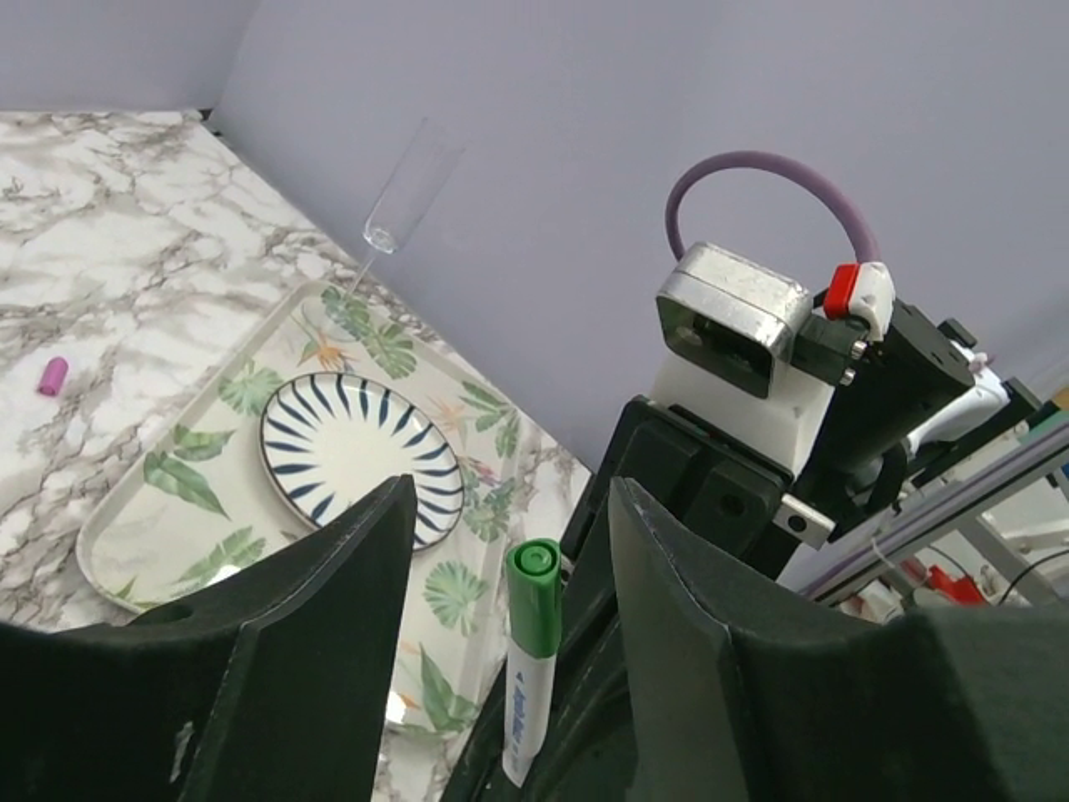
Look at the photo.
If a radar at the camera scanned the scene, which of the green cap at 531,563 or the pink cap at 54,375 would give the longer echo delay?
the pink cap

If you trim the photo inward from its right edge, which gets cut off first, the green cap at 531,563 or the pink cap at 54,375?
the green cap

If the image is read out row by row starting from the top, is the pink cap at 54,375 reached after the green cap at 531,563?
no

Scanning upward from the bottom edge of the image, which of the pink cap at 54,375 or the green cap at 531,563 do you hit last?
the pink cap

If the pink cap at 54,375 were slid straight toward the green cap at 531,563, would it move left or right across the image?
right

